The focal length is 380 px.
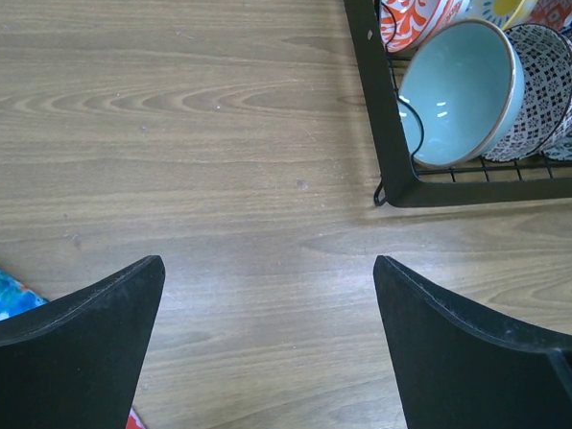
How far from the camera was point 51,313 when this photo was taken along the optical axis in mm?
89

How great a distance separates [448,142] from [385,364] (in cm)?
19.7

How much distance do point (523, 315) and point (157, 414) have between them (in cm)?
31.9

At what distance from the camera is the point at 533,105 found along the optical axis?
0.30 meters

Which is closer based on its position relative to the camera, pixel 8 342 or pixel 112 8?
pixel 8 342

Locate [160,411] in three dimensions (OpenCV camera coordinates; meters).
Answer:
(-0.091, 0.142, 0.267)

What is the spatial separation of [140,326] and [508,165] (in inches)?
15.12

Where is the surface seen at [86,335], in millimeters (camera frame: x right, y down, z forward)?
(-50, 30, 93)

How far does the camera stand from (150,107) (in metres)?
0.34

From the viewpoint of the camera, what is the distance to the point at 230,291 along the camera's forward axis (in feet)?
0.99

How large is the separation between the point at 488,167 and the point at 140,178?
0.33m

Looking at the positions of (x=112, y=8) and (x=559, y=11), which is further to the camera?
(x=559, y=11)

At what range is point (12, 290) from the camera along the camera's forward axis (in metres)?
0.26

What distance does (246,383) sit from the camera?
0.926ft

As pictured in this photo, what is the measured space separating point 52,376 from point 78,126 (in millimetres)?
303

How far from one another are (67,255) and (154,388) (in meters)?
0.12

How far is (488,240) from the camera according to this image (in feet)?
1.17

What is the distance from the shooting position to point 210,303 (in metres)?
0.30

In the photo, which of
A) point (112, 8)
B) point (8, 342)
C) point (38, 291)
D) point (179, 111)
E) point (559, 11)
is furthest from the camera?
point (559, 11)

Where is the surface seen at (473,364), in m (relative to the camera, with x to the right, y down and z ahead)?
(0.037, 0.029, 0.073)

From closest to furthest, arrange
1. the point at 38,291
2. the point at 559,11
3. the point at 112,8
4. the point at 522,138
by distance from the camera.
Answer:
the point at 38,291 < the point at 522,138 < the point at 112,8 < the point at 559,11

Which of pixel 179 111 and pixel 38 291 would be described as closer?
pixel 38 291

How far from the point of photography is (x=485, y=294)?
33.7 cm
